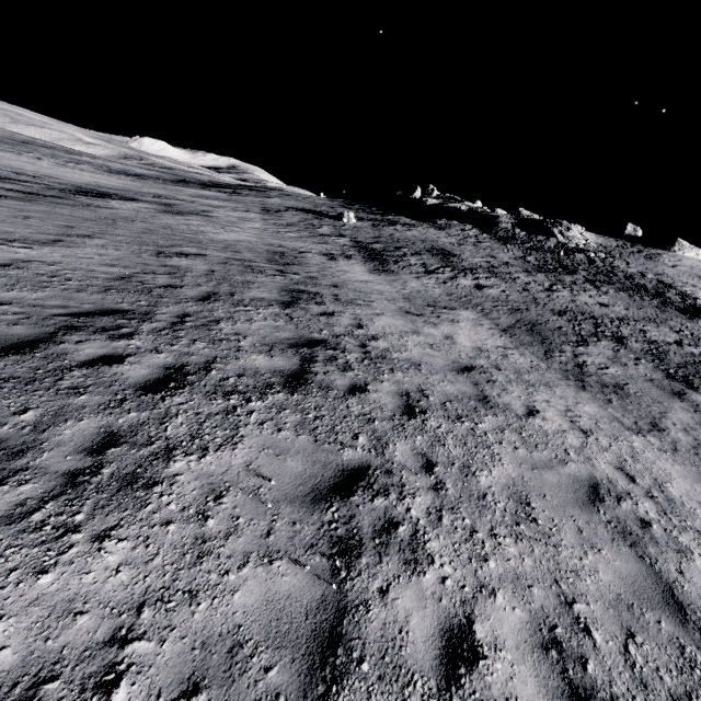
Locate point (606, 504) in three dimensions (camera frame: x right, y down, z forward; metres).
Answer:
(3.92, 2.36, 5.37)

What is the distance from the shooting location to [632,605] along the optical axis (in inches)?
152

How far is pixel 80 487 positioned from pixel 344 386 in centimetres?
412

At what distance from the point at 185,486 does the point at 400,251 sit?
23.9 meters

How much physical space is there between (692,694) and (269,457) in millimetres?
4669

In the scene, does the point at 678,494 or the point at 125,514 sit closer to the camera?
the point at 125,514

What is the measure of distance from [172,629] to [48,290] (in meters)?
7.38

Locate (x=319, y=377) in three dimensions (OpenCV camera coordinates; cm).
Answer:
(-59, 51, 667)

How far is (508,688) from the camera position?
287cm

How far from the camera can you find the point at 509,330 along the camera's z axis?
569 inches

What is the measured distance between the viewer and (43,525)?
301 cm

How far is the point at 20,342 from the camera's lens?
5320 millimetres

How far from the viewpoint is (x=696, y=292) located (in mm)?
30078

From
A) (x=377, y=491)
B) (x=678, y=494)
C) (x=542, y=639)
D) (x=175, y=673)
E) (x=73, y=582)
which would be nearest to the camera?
(x=175, y=673)

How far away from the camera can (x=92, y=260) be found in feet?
30.7

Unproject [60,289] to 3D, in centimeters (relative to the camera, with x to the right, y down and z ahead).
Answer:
(-606, -127, 734)

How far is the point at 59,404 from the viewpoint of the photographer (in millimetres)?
4344

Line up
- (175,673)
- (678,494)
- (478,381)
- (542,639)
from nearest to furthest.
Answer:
(175,673) → (542,639) → (678,494) → (478,381)

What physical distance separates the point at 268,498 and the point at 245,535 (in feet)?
1.61

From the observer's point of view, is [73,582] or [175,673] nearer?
[175,673]

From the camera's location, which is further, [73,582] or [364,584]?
[364,584]

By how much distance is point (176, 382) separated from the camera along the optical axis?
211 inches

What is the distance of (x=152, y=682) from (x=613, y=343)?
18339mm
